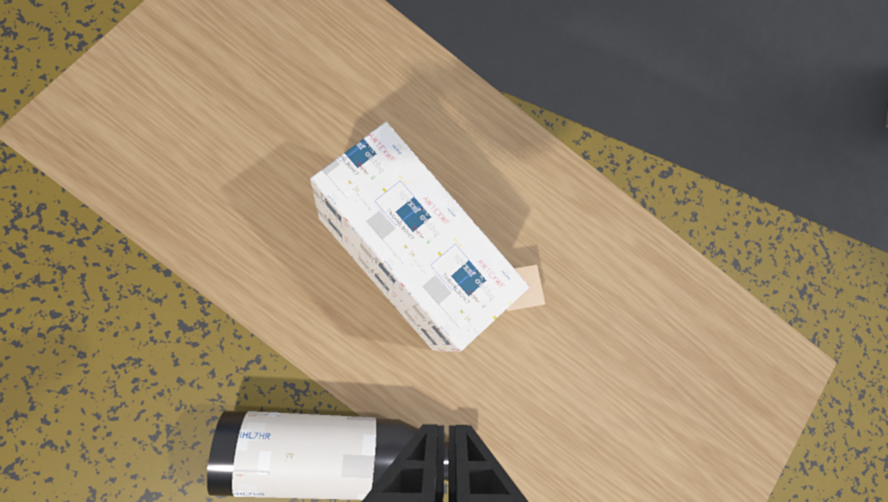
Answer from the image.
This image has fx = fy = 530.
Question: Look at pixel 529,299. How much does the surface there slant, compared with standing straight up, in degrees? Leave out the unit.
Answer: 90

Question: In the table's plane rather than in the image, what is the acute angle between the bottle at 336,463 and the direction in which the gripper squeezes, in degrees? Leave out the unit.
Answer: 3

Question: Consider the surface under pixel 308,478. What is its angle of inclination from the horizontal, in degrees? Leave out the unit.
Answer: 21

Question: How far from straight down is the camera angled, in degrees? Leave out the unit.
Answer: 14

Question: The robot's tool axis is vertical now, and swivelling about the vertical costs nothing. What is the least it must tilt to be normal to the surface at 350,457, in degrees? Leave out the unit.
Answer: 10

